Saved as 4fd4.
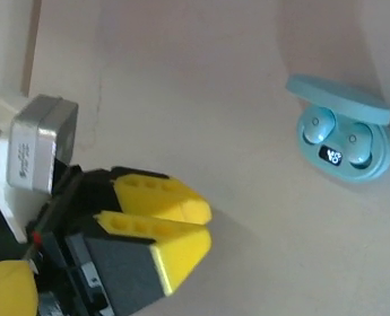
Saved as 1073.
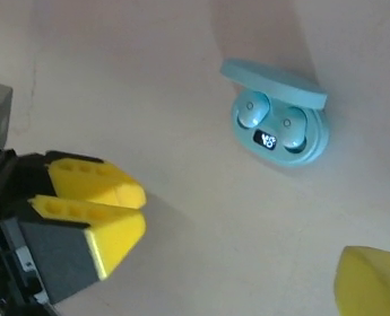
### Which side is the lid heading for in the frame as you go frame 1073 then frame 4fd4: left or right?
right

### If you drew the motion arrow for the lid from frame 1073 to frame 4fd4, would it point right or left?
right

